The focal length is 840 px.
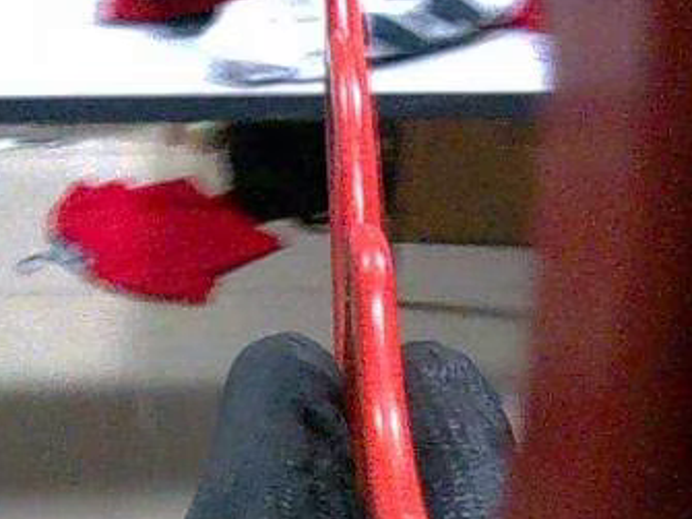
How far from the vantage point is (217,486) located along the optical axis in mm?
67

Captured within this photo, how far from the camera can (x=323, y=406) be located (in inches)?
2.98

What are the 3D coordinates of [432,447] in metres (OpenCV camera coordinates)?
(0.007, 0.015, 0.068)

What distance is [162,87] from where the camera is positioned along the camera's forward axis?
0.458 meters

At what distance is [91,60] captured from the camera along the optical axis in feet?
1.602

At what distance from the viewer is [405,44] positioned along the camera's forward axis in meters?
0.505

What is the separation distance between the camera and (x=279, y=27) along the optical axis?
0.470 metres

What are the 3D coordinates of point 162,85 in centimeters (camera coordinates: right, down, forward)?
(-10.0, -9.4, 46.0)

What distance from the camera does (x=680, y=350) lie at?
58mm

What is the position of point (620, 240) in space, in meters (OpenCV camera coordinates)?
(0.019, -0.001, 0.059)

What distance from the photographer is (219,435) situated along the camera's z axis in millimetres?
78

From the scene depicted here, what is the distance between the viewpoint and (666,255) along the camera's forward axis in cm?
5.8
